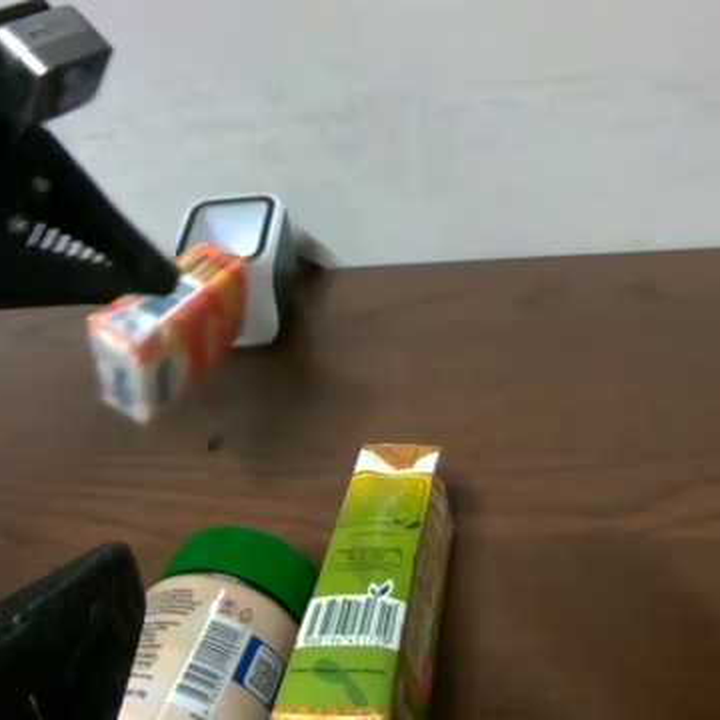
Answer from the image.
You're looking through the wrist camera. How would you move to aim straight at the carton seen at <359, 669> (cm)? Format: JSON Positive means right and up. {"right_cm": -3.1, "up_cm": -10.2}
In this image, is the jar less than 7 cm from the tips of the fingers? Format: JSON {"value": false}
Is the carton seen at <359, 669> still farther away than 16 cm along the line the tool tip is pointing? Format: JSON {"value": false}
